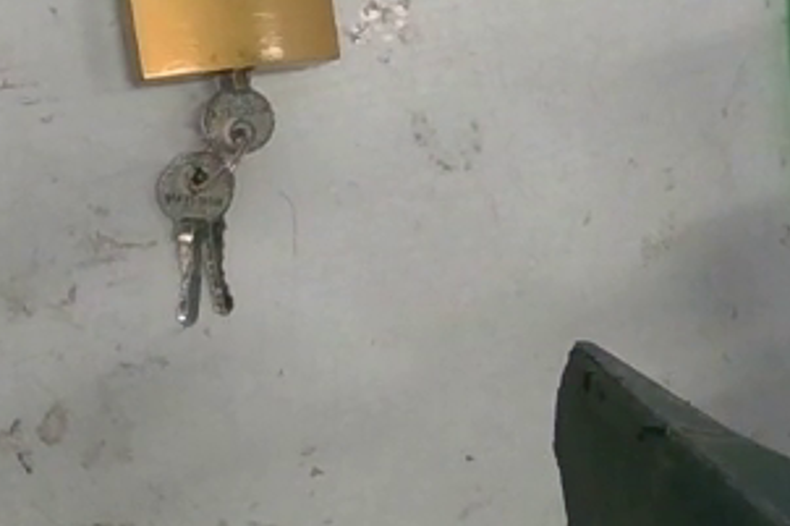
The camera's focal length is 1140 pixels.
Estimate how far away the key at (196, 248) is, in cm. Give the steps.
Actual span ≈ 4.5 cm
Endpoints: (196, 153), (196, 323)
Span in pixels = 323 - 153 = 170 px
Depth = focal length · actual span / span in pixels = 1140 · 4.5 / 170 = 30.2 cm
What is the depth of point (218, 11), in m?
0.287
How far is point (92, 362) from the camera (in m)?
0.289
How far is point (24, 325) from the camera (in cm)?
28.1
